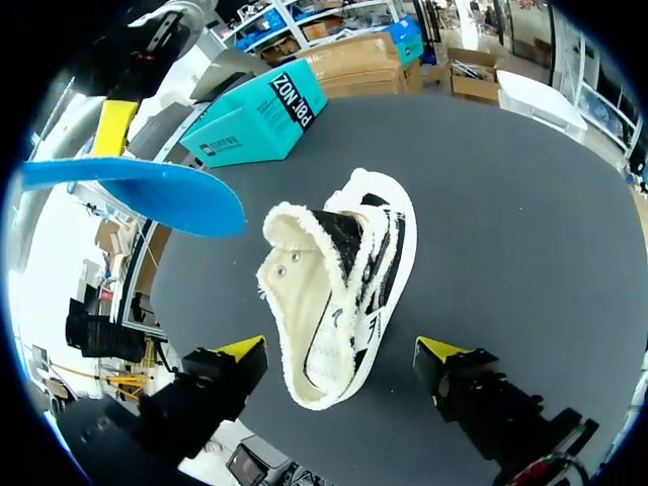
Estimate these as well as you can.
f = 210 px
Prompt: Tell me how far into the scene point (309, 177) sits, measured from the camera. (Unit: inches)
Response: Approximately 13.4 in.

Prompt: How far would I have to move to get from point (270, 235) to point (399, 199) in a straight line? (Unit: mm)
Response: Straight line: 137 mm.

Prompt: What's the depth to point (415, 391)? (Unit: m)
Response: Depth: 0.180 m.

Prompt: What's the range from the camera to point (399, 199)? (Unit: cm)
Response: Point (399, 199) sits about 21.3 cm away.

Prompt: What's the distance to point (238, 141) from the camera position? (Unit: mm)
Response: Estimated at 361 mm.

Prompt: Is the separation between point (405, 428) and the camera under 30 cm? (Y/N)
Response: Y

